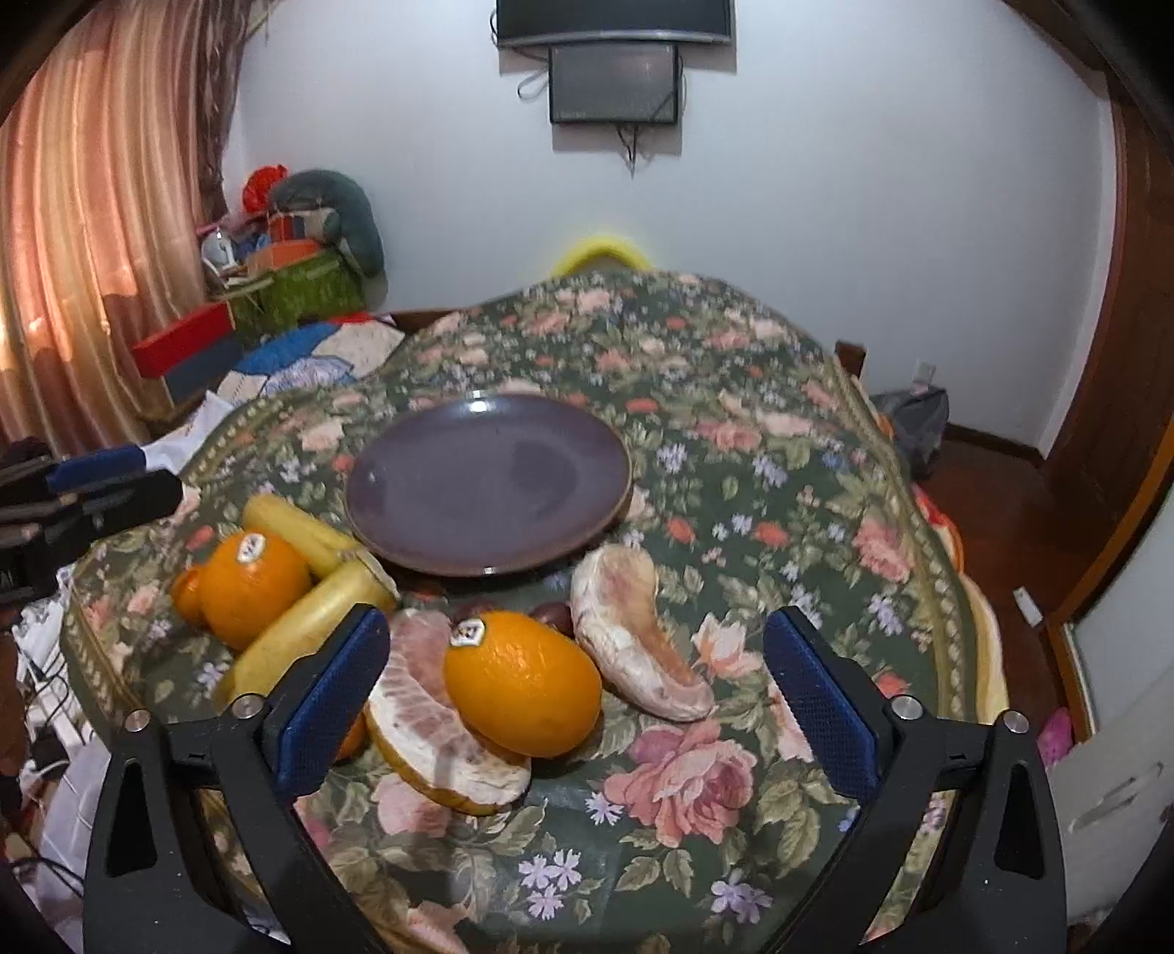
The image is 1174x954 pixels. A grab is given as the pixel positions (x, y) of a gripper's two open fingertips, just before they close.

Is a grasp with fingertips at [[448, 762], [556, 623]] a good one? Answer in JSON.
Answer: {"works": true}

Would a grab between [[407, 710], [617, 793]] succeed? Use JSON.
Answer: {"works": false, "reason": "slips"}

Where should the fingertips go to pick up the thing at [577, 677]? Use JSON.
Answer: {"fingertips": [[495, 782], [548, 623]]}

